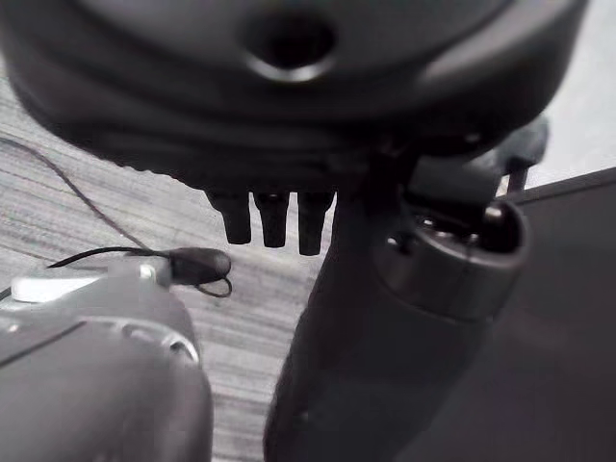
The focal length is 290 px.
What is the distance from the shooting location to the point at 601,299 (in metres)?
0.24

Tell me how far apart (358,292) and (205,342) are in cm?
61.9

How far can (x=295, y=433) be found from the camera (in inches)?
3.96

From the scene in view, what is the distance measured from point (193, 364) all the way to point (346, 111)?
125mm

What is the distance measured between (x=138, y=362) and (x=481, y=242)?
0.11 m

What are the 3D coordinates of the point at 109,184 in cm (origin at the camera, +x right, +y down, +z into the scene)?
(-40.1, -11.6, 57.8)

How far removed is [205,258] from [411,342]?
0.59 metres

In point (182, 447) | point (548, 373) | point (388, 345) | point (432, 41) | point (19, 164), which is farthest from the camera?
point (19, 164)

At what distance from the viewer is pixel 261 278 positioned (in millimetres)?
648

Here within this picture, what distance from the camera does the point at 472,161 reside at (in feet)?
0.16

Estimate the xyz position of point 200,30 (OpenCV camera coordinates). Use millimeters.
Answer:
(-15, -29, 39)

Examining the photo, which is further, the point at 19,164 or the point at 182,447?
the point at 19,164

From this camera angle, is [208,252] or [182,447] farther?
[208,252]

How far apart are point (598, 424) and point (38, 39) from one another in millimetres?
354

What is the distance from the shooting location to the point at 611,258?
237 mm

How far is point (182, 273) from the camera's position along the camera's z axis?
0.58m

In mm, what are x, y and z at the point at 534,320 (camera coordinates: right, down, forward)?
(219, 76, 281)

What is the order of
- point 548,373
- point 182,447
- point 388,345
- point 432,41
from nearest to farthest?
point 432,41 → point 388,345 → point 182,447 → point 548,373

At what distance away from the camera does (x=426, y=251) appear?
5.0 cm

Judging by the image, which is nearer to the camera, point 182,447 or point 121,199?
point 182,447

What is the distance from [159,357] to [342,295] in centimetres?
8.7

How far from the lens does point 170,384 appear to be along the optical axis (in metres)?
0.11

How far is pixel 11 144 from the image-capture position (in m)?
0.54
